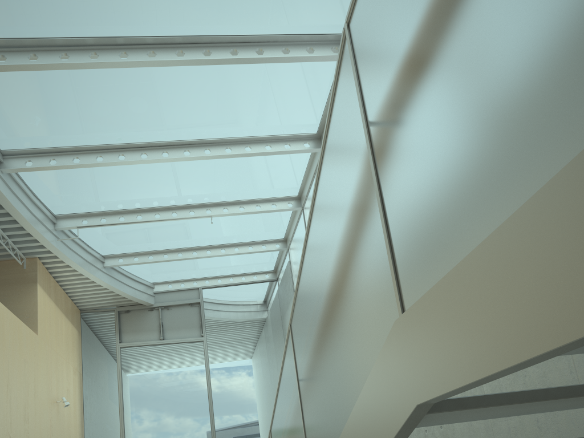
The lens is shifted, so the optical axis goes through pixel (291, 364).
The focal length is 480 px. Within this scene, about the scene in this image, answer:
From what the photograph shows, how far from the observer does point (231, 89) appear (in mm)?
6158

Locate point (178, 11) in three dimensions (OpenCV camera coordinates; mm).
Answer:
(-1168, -3624, 4976)

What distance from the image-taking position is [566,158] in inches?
28.3

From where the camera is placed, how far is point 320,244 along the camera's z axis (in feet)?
6.91

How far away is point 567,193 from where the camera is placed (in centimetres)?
70

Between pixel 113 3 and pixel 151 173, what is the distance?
9.26ft

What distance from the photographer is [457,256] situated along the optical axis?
3.39 feet

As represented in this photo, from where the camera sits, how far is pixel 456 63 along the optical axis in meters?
0.98

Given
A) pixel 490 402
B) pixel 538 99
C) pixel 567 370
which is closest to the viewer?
pixel 538 99

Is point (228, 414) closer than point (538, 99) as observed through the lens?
No

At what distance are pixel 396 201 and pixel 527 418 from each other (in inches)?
95.7

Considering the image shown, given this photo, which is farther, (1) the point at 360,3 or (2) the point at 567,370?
(2) the point at 567,370

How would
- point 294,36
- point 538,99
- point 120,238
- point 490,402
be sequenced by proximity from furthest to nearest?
point 120,238 → point 294,36 → point 490,402 → point 538,99

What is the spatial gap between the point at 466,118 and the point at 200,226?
29.5ft

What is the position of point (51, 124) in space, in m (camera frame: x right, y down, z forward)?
(-3.05, -3.04, 6.14)

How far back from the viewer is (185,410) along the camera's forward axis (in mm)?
11112

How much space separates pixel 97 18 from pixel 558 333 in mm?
5883

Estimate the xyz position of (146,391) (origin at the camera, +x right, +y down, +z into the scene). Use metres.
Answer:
(-3.32, 0.63, 11.08)

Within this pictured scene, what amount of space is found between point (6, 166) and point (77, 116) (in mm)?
1282

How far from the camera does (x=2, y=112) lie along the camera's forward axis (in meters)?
5.81

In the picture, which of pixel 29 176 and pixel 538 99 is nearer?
pixel 538 99

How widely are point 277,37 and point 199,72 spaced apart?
1.00m

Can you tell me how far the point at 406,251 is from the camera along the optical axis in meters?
1.28
